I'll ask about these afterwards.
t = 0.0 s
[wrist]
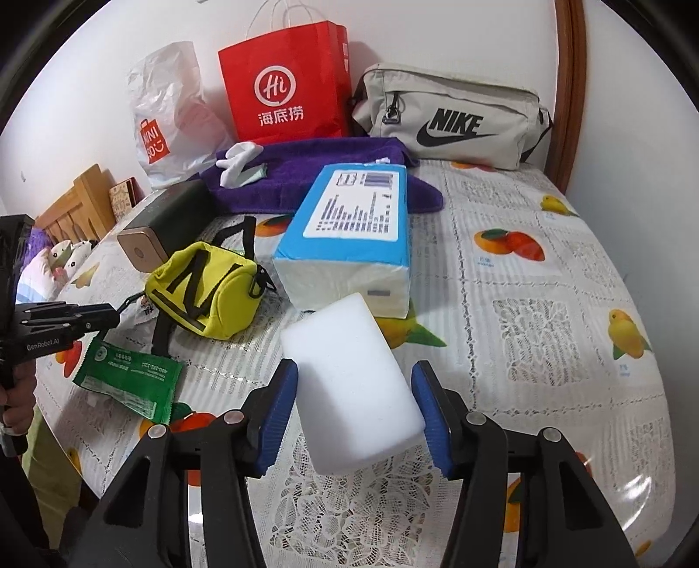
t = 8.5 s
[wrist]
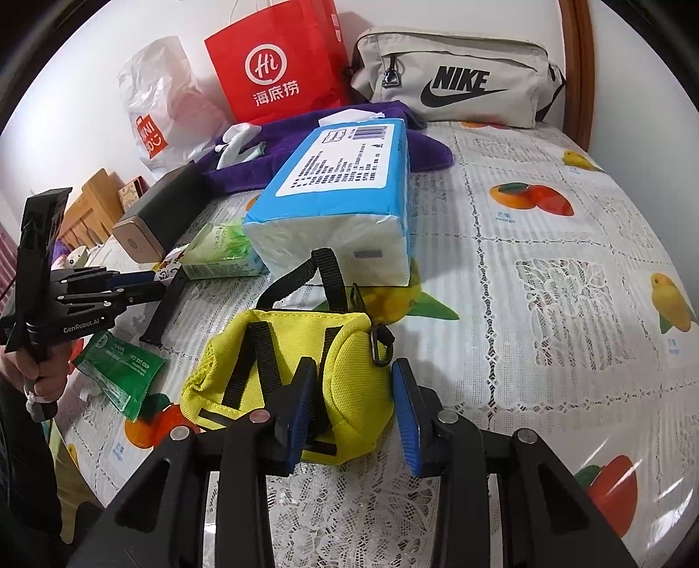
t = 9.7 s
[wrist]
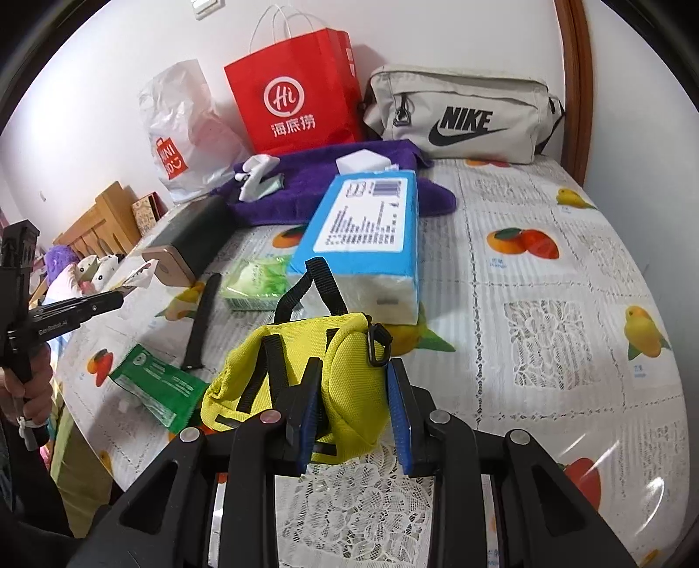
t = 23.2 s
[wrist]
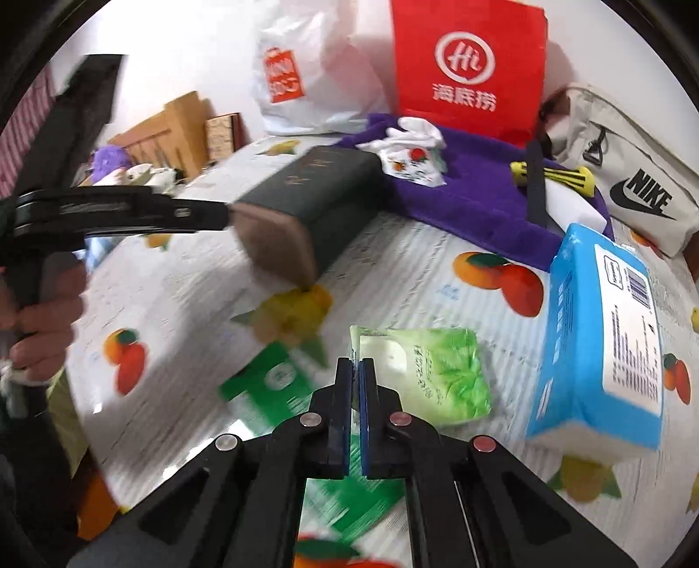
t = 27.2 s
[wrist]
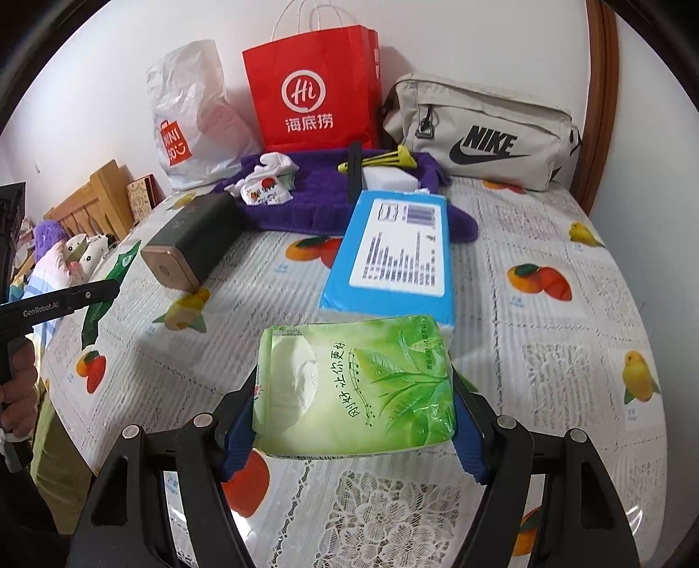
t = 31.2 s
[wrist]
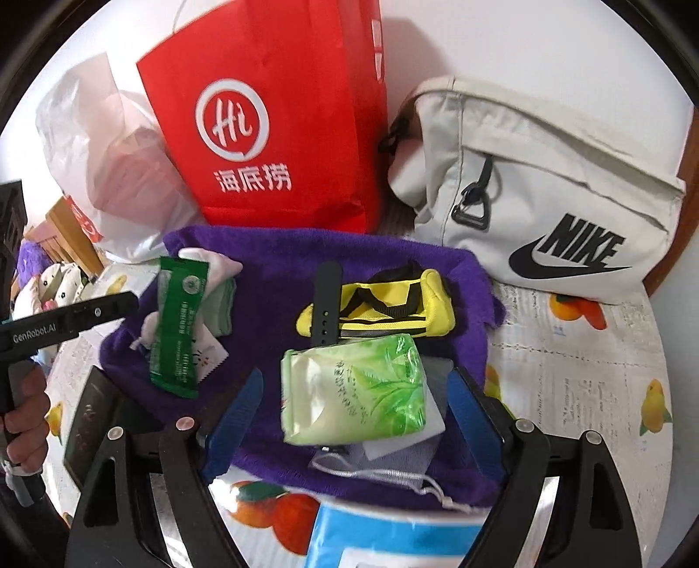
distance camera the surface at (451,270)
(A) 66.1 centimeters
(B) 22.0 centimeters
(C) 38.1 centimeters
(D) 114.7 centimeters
B

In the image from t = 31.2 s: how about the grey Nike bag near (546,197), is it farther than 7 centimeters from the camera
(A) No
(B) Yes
B

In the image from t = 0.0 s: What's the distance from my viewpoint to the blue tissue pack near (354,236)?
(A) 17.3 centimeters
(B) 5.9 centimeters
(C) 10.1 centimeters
A

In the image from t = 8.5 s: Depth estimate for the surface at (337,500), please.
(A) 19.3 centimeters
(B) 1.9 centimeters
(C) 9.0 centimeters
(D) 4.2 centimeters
C

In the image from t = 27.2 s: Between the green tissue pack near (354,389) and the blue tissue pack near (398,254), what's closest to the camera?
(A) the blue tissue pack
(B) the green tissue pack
B

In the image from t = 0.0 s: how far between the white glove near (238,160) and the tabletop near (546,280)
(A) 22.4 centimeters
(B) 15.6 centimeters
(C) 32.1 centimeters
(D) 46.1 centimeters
D

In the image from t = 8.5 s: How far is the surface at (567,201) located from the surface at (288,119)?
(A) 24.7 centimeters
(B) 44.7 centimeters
B

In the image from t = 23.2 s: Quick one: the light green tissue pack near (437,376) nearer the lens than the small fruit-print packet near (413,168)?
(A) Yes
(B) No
A

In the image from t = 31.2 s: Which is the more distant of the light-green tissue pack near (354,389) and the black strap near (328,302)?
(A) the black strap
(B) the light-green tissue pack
A

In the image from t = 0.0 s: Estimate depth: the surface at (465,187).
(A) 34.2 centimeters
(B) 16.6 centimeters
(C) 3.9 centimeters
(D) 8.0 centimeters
A

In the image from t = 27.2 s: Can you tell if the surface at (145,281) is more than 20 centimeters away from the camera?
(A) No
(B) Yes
B

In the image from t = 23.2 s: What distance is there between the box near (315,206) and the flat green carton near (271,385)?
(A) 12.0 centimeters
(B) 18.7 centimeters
A

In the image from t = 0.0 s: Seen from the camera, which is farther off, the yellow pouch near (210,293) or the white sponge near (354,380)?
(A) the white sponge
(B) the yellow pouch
B

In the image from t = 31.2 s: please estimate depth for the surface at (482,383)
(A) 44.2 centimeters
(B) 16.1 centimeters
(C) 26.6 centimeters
B

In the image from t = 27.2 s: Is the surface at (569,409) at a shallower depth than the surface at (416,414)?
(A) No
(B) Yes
A

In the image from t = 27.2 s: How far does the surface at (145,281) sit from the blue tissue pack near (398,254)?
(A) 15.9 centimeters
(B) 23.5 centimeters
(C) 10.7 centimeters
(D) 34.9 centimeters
D

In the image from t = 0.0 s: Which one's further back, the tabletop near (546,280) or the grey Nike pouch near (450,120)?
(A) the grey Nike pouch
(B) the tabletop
A

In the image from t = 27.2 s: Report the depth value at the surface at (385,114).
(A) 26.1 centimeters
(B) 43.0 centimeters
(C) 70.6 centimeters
B

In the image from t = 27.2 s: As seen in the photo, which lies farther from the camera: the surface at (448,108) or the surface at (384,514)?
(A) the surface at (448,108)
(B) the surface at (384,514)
A

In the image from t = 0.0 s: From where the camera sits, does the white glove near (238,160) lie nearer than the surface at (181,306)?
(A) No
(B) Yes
A

